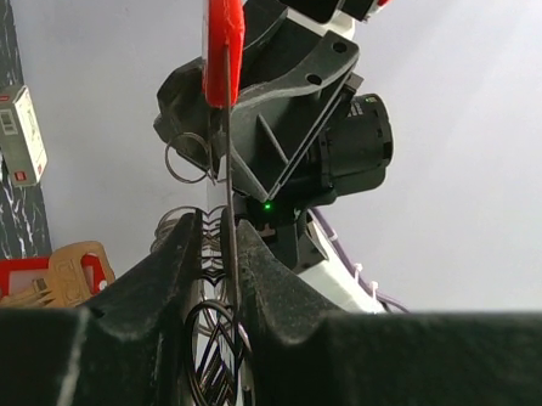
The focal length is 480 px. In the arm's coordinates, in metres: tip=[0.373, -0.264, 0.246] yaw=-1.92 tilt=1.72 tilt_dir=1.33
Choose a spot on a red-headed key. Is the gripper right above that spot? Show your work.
Red-headed key: pixel (224, 10)
Spot straight below the gripper: left of the image
Gap right in the image ≈ -0.042 m (measured parallel to the ground, though from here the point appears right of the landing spot)
Gap up in the image ≈ -0.051 m
Image right, in the arm's axes = (cos(yaw), sin(yaw)) = (cos(-1.92), sin(-1.92)) = (-0.342, -0.940)
Image up, in the arm's axes = (-sin(yaw), cos(yaw)) = (0.940, -0.342)
Move = gap right × image right + gap up × image up = -0.042 × (-0.342, -0.940) + (-0.051) × (0.940, -0.342) = (-0.034, 0.057) m
New position = tip + move = (0.373, -0.264) + (-0.034, 0.057) = (0.339, -0.207) m
Length of the move = √((-0.034)² + 0.057²) = 0.066 m
Lined up (within 0.02 m)? 0.066 ≥ 0.02, so no
